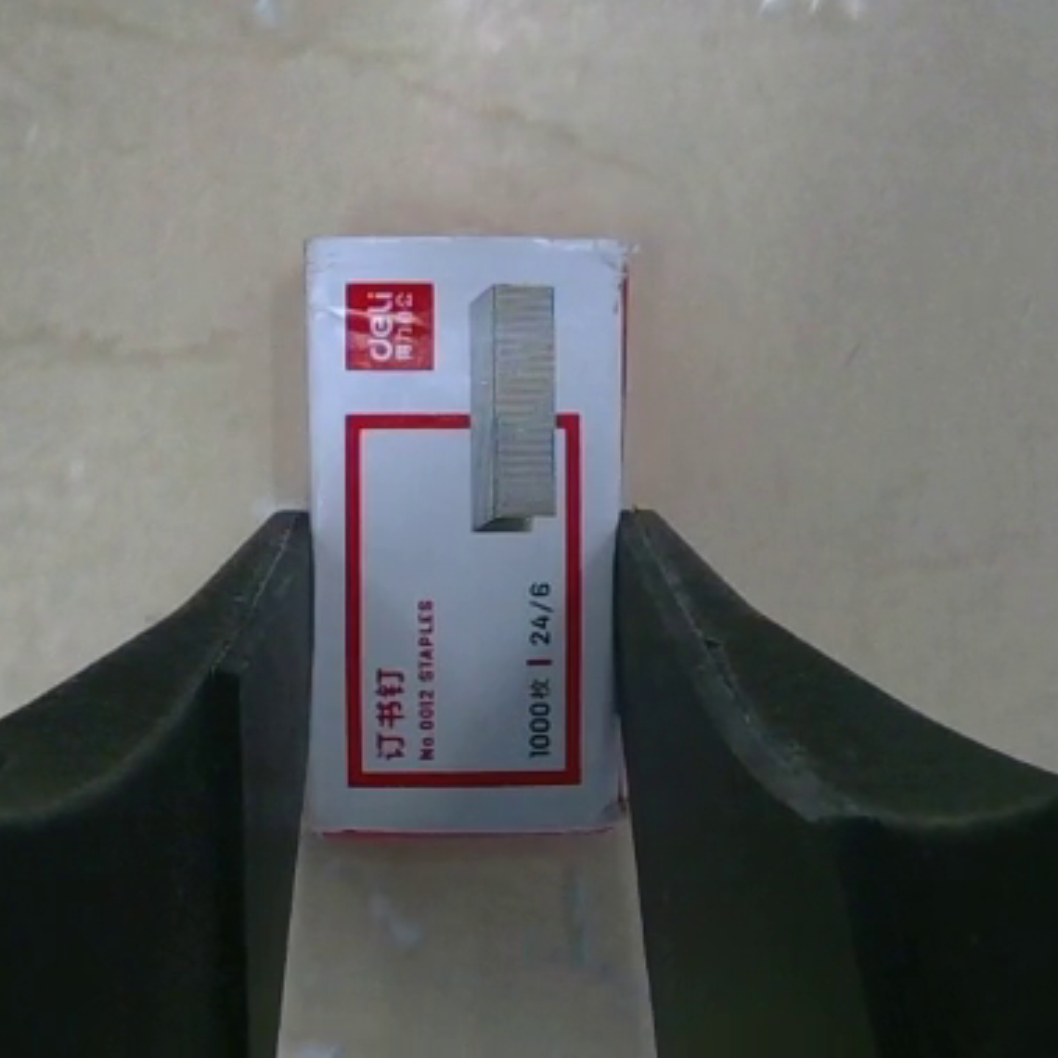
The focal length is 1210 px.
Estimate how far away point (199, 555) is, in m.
0.155
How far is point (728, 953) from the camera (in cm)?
7.5
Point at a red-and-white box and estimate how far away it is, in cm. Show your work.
Location: (460, 321)
Opposite edges: (469, 238), (469, 831)
Apparent size = 831 − 238 = 593 px
Physical size ≈ 6.9 cm
Depth = focal length × physical size ÷ apparent size = 1210 × 6.9 ÷ 593 = 14.1 cm
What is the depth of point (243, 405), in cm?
15.5
